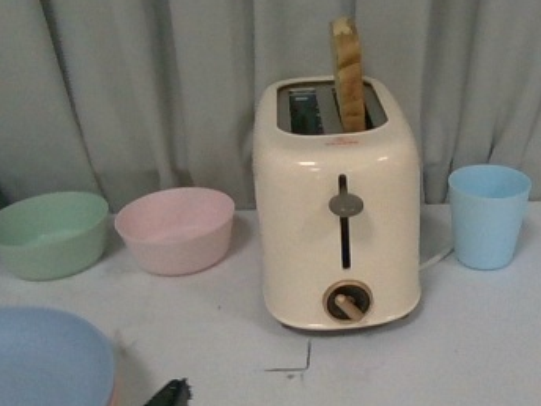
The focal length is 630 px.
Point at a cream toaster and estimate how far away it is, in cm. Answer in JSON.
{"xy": [337, 195], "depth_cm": 44.0}
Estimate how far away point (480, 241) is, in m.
0.591
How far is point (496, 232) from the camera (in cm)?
58.4
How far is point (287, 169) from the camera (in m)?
0.453
